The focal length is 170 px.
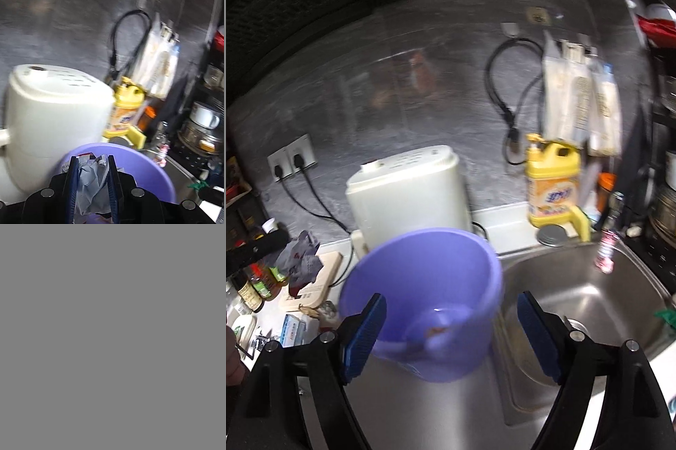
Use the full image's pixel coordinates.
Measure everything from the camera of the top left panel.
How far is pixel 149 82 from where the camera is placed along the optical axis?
25.16 inches

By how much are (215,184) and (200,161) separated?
46.3cm

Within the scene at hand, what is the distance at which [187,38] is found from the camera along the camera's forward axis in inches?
27.50

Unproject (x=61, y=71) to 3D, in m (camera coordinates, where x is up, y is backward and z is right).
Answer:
(0.094, -0.371, -0.113)

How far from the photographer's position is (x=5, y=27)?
30.1cm

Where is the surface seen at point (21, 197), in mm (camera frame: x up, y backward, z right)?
(-192, -305, -198)

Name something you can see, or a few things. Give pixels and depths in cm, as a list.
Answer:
- crumpled grey-white paper wad (91, 187): 10.6 cm

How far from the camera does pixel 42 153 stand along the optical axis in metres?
0.269

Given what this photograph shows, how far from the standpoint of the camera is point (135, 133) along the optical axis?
26.85 inches

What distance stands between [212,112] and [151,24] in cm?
43.3

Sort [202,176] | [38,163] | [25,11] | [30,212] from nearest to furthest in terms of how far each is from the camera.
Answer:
1. [30,212]
2. [38,163]
3. [25,11]
4. [202,176]

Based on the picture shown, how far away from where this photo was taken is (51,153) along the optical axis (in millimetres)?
275

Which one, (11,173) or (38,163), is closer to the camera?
(38,163)

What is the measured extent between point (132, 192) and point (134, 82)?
562mm

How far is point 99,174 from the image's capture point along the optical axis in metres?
0.106

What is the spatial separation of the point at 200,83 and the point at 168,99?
6.79 inches

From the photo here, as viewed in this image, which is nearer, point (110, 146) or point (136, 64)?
point (110, 146)

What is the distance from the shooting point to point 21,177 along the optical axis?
0.977 ft
